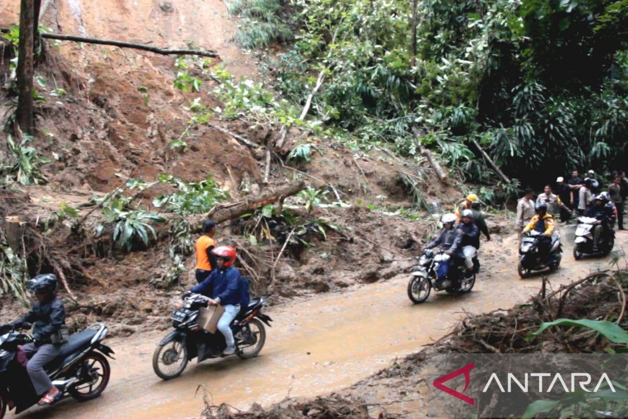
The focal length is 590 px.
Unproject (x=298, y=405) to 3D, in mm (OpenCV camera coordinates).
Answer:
(-139, 1697, 5125)

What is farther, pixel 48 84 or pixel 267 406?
pixel 48 84

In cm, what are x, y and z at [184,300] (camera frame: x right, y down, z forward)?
(-166, 116, 757)

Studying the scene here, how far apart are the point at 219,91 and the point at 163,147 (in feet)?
10.8

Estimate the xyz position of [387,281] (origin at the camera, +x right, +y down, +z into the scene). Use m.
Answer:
(1.43, 1.41, 11.59)

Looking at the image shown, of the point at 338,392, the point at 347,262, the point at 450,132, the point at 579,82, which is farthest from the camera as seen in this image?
the point at 450,132

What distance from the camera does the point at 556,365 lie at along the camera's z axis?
191 inches

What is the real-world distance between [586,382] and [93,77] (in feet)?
45.9

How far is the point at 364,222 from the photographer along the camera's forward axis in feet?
44.0

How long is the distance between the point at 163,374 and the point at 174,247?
3.84 meters

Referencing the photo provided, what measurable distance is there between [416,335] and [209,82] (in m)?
12.1

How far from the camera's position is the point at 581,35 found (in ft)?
28.2

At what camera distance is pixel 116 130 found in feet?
46.5

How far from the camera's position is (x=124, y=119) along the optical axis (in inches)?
576

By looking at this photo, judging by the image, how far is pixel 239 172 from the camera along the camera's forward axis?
46.9ft

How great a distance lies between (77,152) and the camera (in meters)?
13.1

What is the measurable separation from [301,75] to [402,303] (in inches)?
480

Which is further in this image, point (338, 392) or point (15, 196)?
point (15, 196)

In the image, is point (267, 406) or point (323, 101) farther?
point (323, 101)

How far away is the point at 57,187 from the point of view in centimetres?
1199

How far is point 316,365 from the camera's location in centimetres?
738

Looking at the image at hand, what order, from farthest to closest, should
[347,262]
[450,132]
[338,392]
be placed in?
[450,132] > [347,262] > [338,392]

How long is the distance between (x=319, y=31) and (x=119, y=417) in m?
18.5
